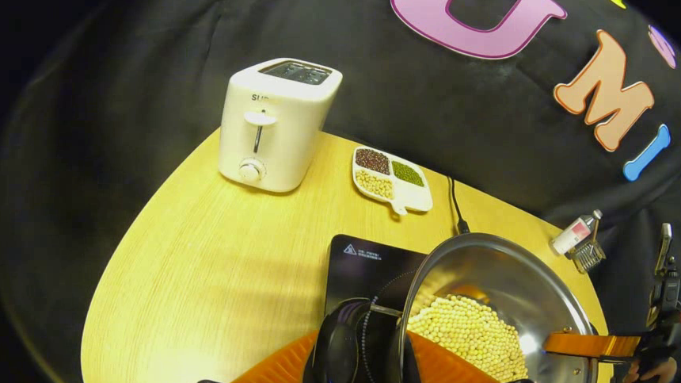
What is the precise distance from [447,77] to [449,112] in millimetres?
86

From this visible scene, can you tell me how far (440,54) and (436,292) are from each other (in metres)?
0.447

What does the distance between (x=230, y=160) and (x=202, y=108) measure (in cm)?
29.1

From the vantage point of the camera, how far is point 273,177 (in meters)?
0.299

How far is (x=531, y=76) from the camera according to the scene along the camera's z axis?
35.1 centimetres

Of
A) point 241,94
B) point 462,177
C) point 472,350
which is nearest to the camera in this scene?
point 472,350

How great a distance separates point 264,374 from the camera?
0.072 meters

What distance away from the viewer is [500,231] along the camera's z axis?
462 millimetres

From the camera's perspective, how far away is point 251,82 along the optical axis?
0.232 m

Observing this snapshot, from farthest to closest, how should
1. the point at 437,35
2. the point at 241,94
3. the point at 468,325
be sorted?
the point at 437,35 > the point at 241,94 > the point at 468,325

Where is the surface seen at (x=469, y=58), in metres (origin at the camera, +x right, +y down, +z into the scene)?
(0.230, -0.296, 0.372)

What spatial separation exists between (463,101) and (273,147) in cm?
38.7

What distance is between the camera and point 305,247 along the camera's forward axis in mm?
273

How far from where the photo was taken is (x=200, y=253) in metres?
0.221

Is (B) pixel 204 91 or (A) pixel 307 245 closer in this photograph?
(A) pixel 307 245

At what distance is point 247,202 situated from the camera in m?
0.295

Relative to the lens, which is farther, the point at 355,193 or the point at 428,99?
the point at 428,99

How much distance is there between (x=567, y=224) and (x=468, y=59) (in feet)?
2.420

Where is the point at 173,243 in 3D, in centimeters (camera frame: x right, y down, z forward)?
(-17.4, 5.3, 21.6)

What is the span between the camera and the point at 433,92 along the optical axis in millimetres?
437

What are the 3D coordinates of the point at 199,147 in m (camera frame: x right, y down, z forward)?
(-0.214, -0.082, 0.340)

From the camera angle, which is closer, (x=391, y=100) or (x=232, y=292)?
(x=232, y=292)

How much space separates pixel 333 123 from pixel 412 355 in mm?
484
